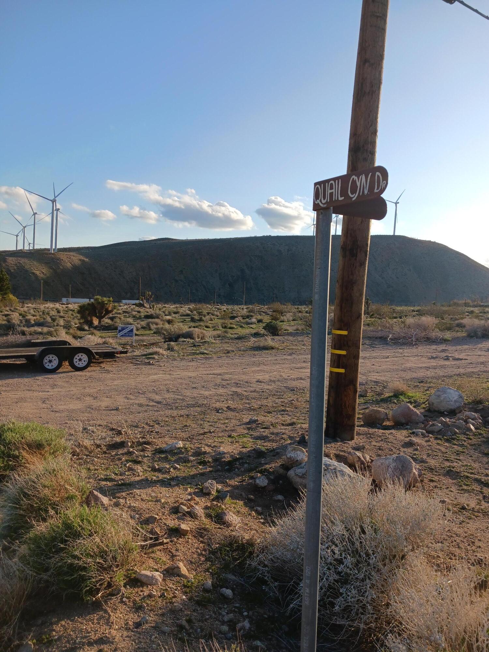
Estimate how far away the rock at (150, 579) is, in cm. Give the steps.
Edge pixels: (135, 576), (162, 579)
Physical span ≈ 14.5 cm
Span in pixels = √((162 − 135)² + (579 − 576)²) = 27 px
Focal length ≈ 510 px
Distance = focal length × physical span / span in pixels = 510 × 14.5 / 27 = 273.9 cm
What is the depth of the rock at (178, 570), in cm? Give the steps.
Edge pixels: (164, 570), (193, 576)
Physical span ≈ 16.0 cm
Span in pixels = √((193 − 164)² + (576 − 570)²) = 30 px
Distance = focal length × physical span / span in pixels = 510 × 16.0 / 30 = 272.0 cm
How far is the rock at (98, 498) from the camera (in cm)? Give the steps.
Edge pixels: (85, 500), (109, 500)
Physical span ≈ 17.3 cm
Span in pixels = 109 − 85 = 24 px
Distance = focal length × physical span / span in pixels = 510 × 17.3 / 24 = 367.6 cm
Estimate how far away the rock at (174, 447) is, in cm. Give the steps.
Edge pixels: (162, 450), (183, 443)
Physical span ≈ 21.4 cm
Span in pixels = √((183 − 162)² + (450 − 443)²) = 22 px
Distance = focal length × physical span / span in pixels = 510 × 21.4 / 22 = 496.1 cm
